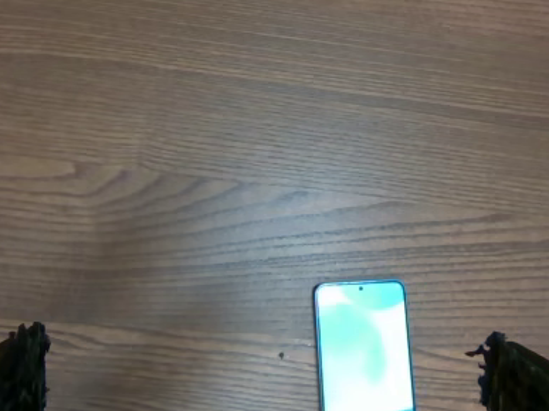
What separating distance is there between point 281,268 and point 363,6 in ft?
0.820

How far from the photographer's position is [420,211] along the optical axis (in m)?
0.400

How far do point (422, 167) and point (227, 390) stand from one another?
0.246m

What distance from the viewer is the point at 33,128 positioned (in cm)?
35.9

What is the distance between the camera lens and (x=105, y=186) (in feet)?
1.186

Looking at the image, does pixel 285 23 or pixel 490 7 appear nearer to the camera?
pixel 285 23

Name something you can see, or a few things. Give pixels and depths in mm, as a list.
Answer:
- phone (366, 370): 365 mm

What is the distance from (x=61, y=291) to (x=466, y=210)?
1.114ft

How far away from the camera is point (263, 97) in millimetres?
392

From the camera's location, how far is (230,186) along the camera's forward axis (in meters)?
0.377

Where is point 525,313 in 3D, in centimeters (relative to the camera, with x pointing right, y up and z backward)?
(21.8, -9.4, -40.1)

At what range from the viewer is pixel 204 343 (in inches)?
14.02

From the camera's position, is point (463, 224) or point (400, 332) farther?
point (463, 224)

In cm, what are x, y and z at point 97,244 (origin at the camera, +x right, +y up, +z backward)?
(-13.7, -3.0, -35.4)

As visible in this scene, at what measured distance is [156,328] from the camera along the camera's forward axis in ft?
1.155

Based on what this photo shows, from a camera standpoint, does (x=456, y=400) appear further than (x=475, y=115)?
No

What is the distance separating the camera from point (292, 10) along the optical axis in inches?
16.07

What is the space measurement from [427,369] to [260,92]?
0.883 feet
